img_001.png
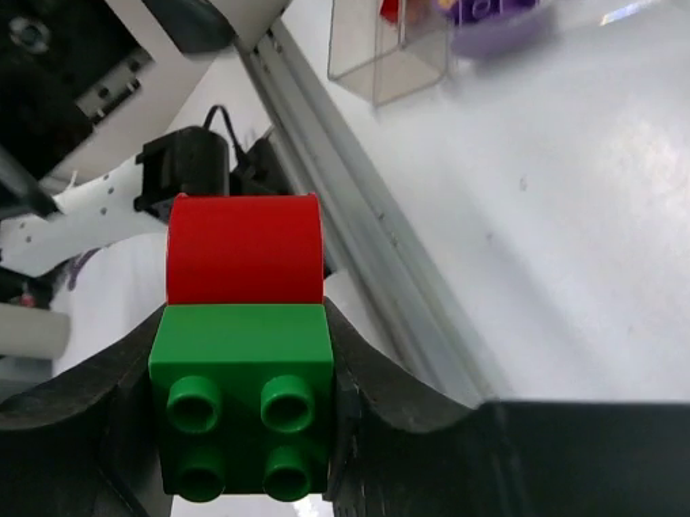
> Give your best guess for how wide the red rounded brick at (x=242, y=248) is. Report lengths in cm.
3.1 cm
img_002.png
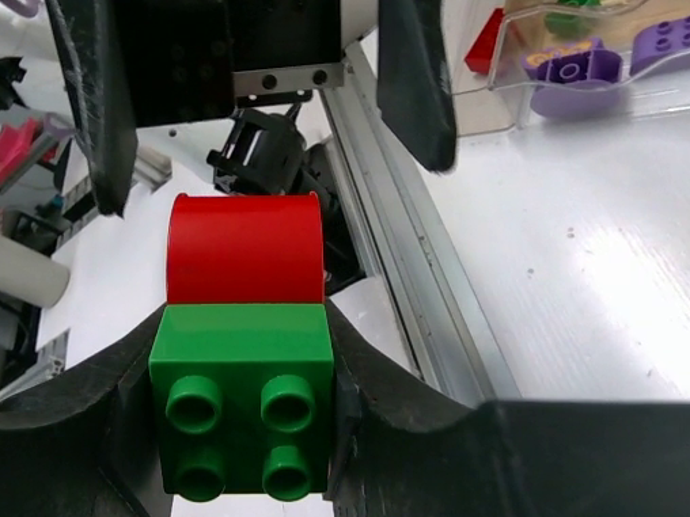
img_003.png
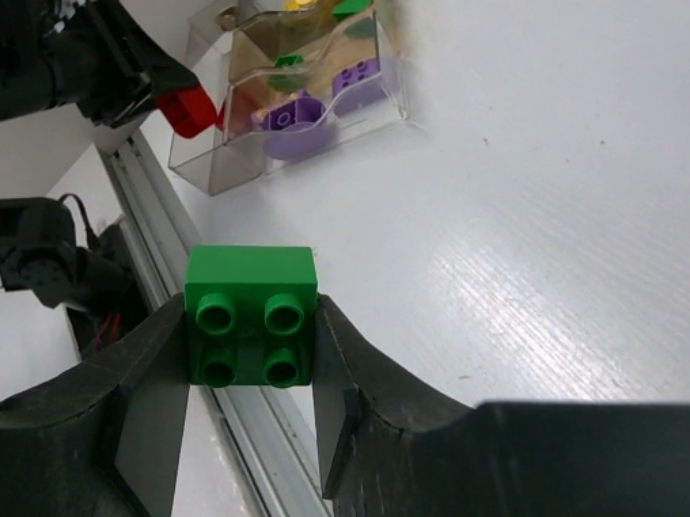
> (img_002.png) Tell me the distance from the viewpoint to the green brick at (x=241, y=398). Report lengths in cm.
9.2 cm
